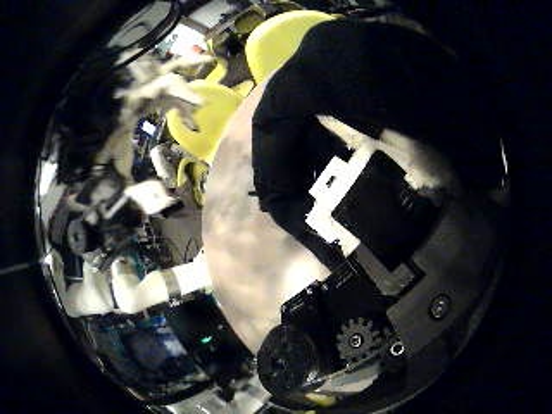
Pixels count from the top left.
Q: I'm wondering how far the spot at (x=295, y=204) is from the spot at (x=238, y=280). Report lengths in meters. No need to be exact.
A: 0.21 m or so.
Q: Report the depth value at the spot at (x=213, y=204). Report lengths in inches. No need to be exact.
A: Around 12 in.
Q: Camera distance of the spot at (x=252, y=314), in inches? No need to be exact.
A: Roughly 9 in.
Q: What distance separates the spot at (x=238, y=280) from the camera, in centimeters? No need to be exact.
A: About 25 cm from the camera.
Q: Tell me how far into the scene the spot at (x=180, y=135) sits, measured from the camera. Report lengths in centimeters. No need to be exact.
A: Maybe 61 cm.
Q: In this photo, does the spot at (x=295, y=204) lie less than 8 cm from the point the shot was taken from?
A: No.
